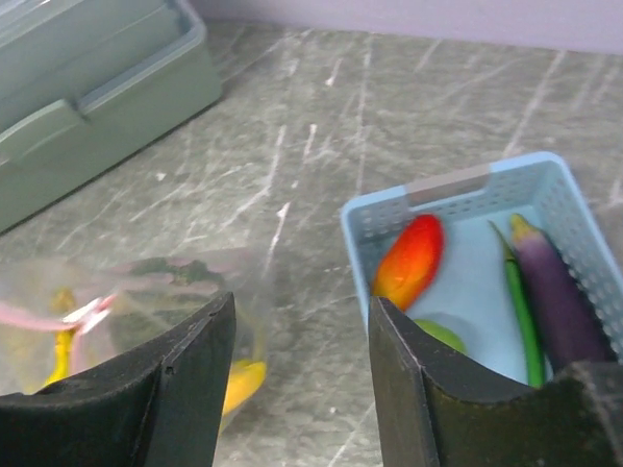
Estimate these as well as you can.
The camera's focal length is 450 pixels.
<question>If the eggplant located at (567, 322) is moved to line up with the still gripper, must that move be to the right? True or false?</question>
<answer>false</answer>
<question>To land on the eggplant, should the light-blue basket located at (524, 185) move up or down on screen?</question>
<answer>down</answer>
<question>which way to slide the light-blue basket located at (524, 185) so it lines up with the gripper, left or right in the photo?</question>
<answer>left</answer>
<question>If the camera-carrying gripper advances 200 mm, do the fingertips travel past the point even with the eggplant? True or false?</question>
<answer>true</answer>
